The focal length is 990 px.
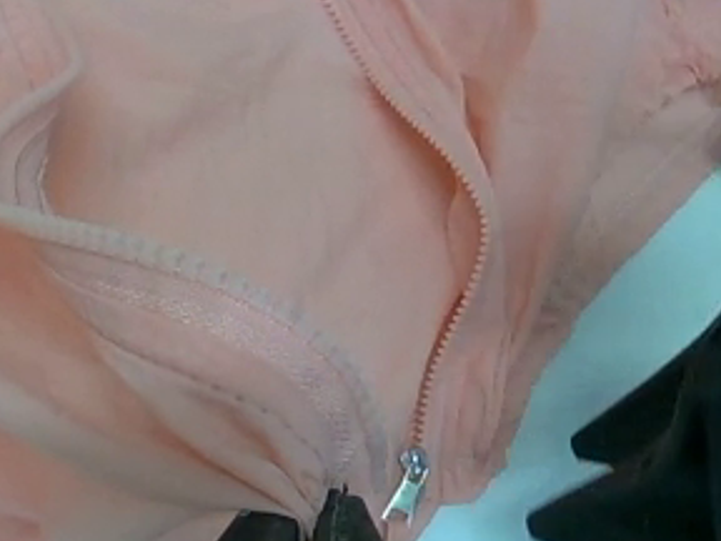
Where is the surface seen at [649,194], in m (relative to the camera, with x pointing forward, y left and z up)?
(0.433, -0.125, 0.032)

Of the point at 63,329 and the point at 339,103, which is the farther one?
the point at 339,103

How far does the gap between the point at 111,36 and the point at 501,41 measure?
163mm

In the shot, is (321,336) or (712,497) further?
(321,336)

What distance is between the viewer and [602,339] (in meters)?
0.433

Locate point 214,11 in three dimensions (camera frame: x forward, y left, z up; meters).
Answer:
(0.372, 0.053, 0.093)

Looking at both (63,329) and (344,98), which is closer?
(63,329)

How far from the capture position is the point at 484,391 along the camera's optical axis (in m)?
0.392

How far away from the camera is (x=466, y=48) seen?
416mm

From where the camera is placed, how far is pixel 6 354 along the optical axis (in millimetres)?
301

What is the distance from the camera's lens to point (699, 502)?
0.895 feet

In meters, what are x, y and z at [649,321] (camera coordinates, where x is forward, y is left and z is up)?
(0.448, -0.131, -0.024)

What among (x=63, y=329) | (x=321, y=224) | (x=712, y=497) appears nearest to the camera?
(x=712, y=497)

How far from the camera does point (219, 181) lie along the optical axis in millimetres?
361

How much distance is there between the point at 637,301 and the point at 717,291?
5.2 cm

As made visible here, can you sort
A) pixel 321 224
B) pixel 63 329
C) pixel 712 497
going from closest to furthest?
pixel 712 497
pixel 63 329
pixel 321 224

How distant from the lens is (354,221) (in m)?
0.381

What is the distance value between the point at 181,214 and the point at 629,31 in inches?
8.53

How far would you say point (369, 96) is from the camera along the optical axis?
1.295 ft

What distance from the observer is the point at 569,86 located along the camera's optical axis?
425 mm

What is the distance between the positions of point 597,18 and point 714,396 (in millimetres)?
235

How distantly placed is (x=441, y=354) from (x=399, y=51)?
0.121 metres

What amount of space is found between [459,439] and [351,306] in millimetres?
68
